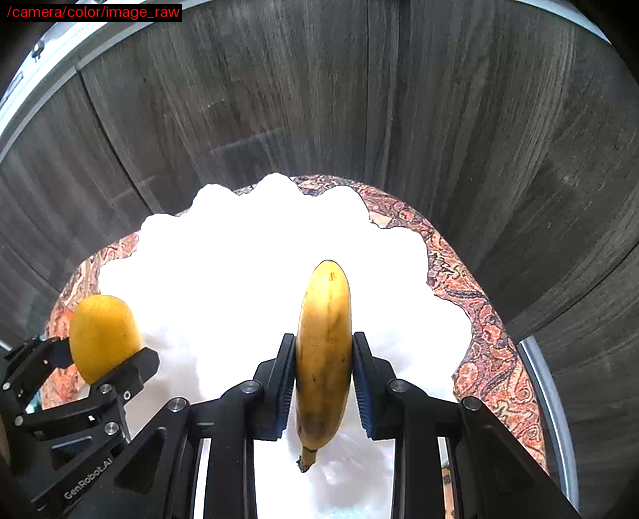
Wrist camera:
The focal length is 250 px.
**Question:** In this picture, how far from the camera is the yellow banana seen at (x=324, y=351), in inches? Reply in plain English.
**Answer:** The yellow banana seen at (x=324, y=351) is at a depth of 3.8 inches.

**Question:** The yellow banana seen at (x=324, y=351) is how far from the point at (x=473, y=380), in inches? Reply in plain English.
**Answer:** The point at (x=473, y=380) and the yellow banana seen at (x=324, y=351) sit about 5.6 inches from each other.

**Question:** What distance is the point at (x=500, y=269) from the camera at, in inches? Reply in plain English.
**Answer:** The point at (x=500, y=269) has a depth from the camera of 9.5 inches.

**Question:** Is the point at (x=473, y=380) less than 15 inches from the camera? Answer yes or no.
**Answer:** Yes.

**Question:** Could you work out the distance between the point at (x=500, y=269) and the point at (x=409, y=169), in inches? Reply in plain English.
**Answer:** The estimated distance from the point at (x=409, y=169) to the point at (x=500, y=269) is 8.7 inches.

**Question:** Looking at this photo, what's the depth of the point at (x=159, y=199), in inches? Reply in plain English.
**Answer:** The camera sees the point at (x=159, y=199) at a depth of 13.2 inches.

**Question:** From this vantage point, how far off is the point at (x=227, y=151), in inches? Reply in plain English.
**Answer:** The depth of the point at (x=227, y=151) is 12.6 inches.

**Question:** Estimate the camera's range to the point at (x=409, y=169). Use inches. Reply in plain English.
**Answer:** The camera is separated from the point at (x=409, y=169) by 14.4 inches.

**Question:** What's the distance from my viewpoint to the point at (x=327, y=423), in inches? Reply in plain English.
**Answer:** The point at (x=327, y=423) is at a depth of 3.6 inches.

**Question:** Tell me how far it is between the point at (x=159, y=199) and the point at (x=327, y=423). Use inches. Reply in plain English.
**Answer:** The actual distance between the point at (x=159, y=199) and the point at (x=327, y=423) is close to 16.3 inches.

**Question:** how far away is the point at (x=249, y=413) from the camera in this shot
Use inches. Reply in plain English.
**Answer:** The distance from the camera to the point at (x=249, y=413) is 2.6 inches.

